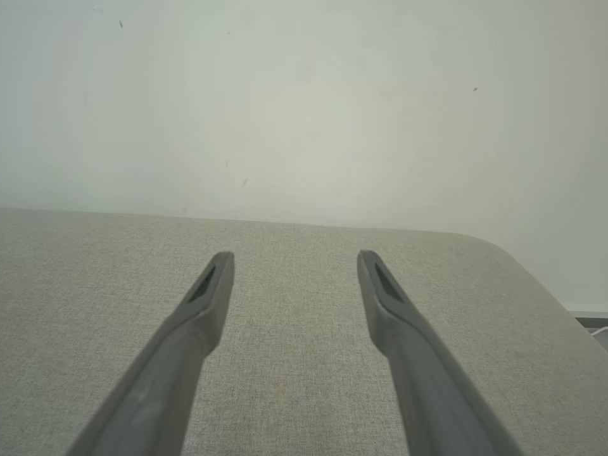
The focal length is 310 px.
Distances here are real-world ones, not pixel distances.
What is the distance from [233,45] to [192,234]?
291mm

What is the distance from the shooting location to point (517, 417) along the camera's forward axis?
22.8cm

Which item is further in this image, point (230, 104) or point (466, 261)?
point (230, 104)

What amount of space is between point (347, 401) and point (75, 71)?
587 millimetres

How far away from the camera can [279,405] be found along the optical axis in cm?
21.5

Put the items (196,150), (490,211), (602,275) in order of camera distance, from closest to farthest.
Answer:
1. (196,150)
2. (490,211)
3. (602,275)

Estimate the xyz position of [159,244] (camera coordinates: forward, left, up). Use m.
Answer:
(0.362, 0.169, -0.020)

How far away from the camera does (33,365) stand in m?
0.22

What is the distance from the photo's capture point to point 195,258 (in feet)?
1.12

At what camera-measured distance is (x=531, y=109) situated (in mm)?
509

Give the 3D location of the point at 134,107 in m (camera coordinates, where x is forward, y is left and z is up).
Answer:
(0.495, 0.275, 0.195)

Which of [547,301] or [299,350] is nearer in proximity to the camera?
[299,350]

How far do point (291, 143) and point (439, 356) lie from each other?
49.9 cm

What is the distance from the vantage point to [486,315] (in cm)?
32.0

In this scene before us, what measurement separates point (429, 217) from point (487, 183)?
12.0 cm

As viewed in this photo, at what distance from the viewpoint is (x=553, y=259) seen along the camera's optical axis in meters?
0.66

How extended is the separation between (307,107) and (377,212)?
23.5cm

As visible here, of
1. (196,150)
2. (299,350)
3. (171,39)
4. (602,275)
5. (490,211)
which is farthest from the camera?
(602,275)

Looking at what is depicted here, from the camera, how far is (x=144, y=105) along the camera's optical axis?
1.619 ft

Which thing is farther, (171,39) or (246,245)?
(171,39)

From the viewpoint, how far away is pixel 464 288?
1.164 feet

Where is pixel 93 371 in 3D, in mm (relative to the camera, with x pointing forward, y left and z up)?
(219, 152, -103)

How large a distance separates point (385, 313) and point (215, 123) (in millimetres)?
502
